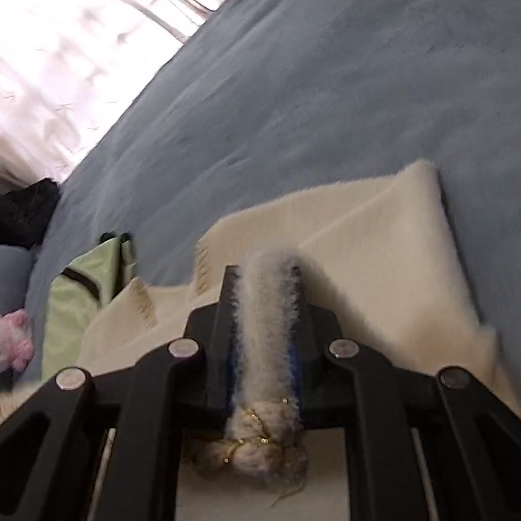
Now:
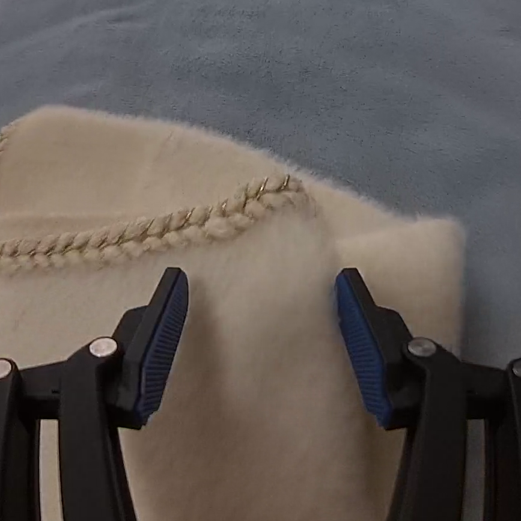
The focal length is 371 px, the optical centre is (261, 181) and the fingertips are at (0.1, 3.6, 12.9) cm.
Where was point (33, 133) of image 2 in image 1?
[221, 232]
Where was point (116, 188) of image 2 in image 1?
[280, 231]
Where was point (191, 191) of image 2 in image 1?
[315, 217]
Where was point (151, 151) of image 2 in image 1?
[288, 210]
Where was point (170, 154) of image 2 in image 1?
[298, 206]
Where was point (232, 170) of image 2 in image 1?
[326, 195]
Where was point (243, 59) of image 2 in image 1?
[311, 148]
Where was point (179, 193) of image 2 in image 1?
[309, 215]
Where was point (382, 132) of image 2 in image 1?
[388, 144]
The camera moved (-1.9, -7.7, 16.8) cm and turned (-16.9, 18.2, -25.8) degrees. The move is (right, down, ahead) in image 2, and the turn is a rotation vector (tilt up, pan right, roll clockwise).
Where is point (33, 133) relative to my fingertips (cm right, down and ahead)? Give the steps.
Match in image 1: (221, 232)
Lens distortion: too large to triangulate
Estimated depth ≈ 19.0 cm
Right of the camera ≈ -13.6 cm
Down from the camera ≈ -2.9 cm
From the fingertips = (right, down, depth) - fingertips = (-13.6, -2.9, 19.0) - (0.1, 3.6, 12.9) = (-13.7, -6.5, 6.1) cm
Between the fingers? no
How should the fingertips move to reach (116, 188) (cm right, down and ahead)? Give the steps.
Match in image 1: (280, 231)
Lens distortion: small
Without the rotation = (280, 231) rotated by (16.9, -18.2, 25.8) degrees = (163, 99)
Parallax in y = 99 - 188 = -89 px
Pixels from centre = 99 - 181 = -82 px
Depth = (focal length · move down - pixels from centre · move ahead) / parallax = (371 · (-7.7) - (-82) · 16.8) / (-89) = (-2856.7 - (-1377.6)) / (-89) = -1479.1 / (-89) = 16.6 cm
Right of the camera ≈ -6.8 cm
Down from the camera ≈ 0.3 cm
From the fingertips = (right, down, depth) - fingertips = (-6.8, 0.3, 16.6) - (0.1, 3.6, 12.9) = (-6.9, -3.3, 3.7) cm
Between the fingers? no
